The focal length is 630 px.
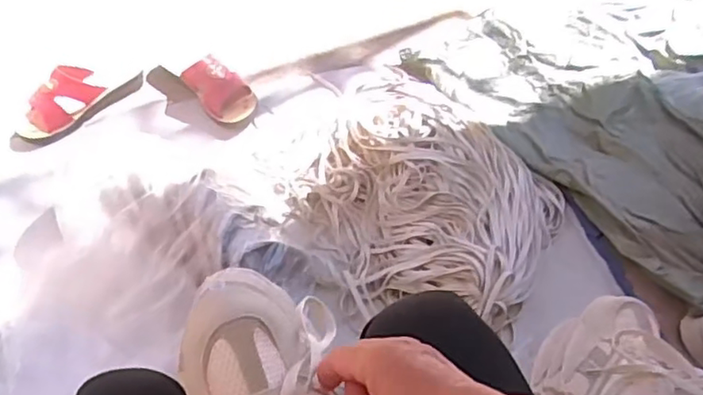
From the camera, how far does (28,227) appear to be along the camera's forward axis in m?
0.963

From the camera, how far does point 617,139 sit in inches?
42.46

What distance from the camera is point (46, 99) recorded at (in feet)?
3.460

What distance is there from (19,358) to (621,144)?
0.945m

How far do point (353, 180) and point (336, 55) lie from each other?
37.4cm

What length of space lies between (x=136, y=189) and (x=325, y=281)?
286mm

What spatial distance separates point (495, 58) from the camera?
1204mm

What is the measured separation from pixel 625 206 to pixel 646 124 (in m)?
0.181

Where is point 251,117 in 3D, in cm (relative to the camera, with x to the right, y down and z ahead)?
(-17.2, -13.8, 109.5)

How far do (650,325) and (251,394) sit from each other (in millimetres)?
430

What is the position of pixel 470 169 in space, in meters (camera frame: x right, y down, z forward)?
(0.181, -0.043, 0.958)

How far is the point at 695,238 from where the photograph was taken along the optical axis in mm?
952

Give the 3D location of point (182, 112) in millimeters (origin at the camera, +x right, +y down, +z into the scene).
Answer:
(-297, -149, 1108)

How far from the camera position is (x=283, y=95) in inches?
44.29

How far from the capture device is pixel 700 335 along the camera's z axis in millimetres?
884

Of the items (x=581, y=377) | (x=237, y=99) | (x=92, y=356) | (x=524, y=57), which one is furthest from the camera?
(x=524, y=57)

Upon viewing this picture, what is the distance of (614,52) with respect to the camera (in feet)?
3.870

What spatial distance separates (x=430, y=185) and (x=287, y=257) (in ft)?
0.805

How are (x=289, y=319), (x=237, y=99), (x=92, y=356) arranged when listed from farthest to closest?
(x=237, y=99)
(x=92, y=356)
(x=289, y=319)

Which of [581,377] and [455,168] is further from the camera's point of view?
[455,168]

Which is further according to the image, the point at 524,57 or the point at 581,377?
the point at 524,57

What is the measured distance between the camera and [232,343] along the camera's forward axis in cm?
39.2
